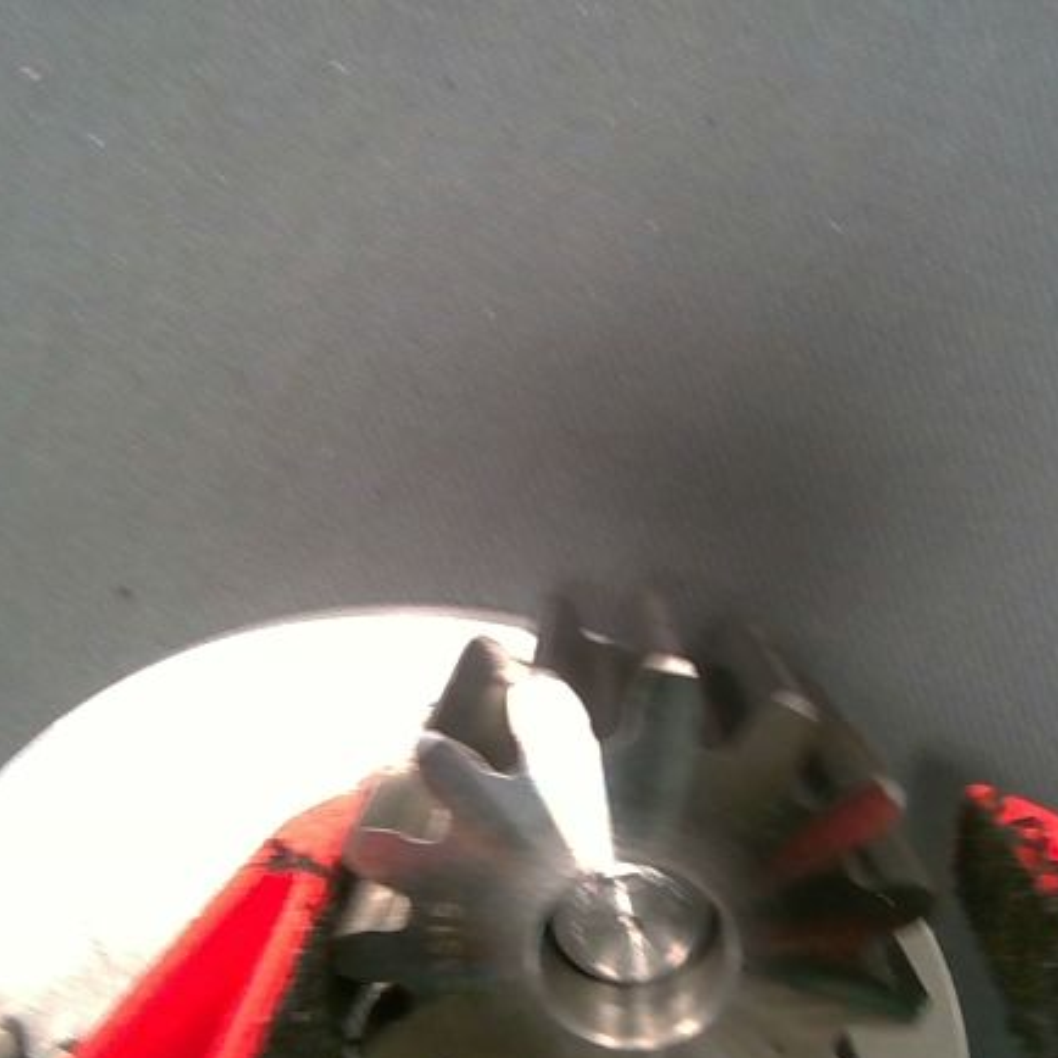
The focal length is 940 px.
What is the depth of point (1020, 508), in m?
0.107
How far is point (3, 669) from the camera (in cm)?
11.2
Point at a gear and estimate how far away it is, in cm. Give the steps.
Location: (637, 864)
Endpoints: (365, 881), (928, 896)
Apparent size = sqrt((928 - 365)^2 + (896 - 881)^2) = 563 px
Actual size ≈ 4.6 cm
Depth = focal length * actual size / apparent size = 940 * 4.6 / 563 = 7.7 cm
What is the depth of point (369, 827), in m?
0.076
